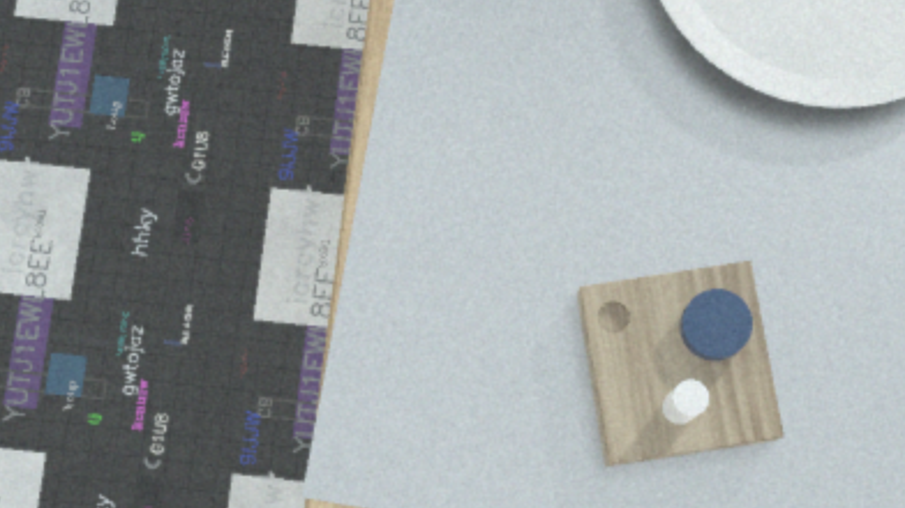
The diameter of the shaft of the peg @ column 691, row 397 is 1.4cm.
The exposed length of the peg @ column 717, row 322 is 1.1cm.
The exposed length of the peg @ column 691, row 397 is 3.6cm.
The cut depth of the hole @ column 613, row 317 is 0.4cm.
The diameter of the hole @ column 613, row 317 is 1.4cm.
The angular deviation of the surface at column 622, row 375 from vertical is 90°.
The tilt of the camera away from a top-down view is 13°.
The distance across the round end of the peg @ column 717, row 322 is 3.0cm.
